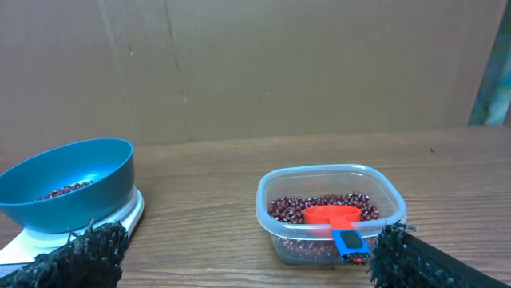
[request] What move in the gripper's own frame would carry the fingertips to the scale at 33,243? Use a full sentence.
[reply] I can touch the scale with my fingertips by moving 28.0 centimetres to the left, 18.0 centimetres down and 17.0 centimetres forward.
[request] how far away is the scoop at 323,217 from the camera in this shot
Use a full sentence.
[reply] From the viewpoint of this photo, the scoop at 323,217 is 27.3 centimetres away.
[request] The scoop at 323,217, relative to the gripper: left side or right side? Use a full sentence.
[reply] Relative to the end effector, the scoop at 323,217 falls on the right.
[request] Along the gripper's pointing direction, how far is the fingertip plane from the blue bowl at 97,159? Use a full sentence.
[reply] The blue bowl lies ahead of the gripper tips, along the gripper axis, by 30.6 centimetres.
[request] sideways move needed to align with the blue bowl? Use a full sentence.
[reply] Relative to the jaws, the side-to-side position of the blue bowl is 26.3 centimetres to the left.
